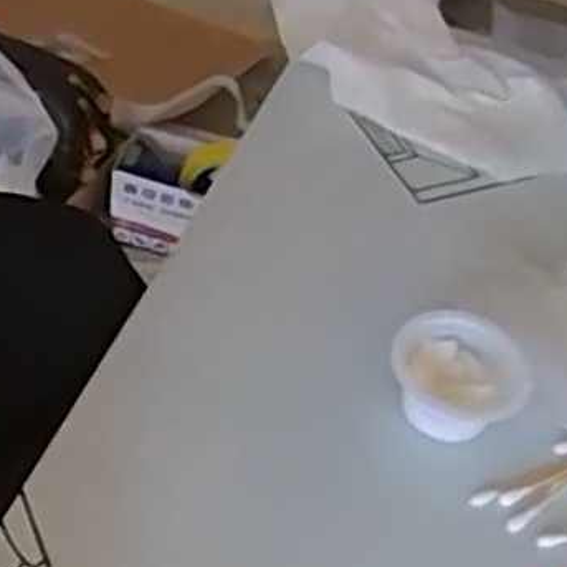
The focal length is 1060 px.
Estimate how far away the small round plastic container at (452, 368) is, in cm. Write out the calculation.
Opposite edges: (392, 372), (530, 372)
Physical size ≈ 5.6 cm
Size in the image = 530 - 392 = 138 px
Depth = focal length * physical size / size in the image = 1060 * 5.6 / 138 = 43.0 cm
